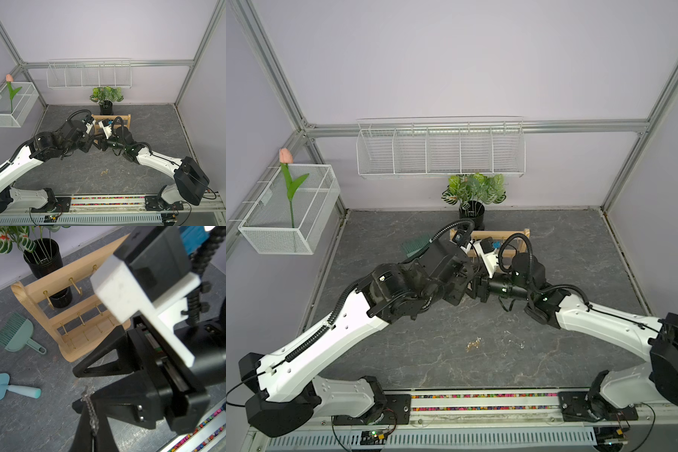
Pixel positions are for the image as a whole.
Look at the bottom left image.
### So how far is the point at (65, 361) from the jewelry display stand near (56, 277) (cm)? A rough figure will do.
28 centimetres

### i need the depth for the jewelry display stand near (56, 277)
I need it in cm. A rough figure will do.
16 centimetres

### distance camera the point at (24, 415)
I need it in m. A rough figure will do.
0.33 metres

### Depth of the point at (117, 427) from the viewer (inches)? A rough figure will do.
14 inches

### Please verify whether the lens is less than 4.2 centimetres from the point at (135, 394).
No

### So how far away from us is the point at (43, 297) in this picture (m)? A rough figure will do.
0.17 metres

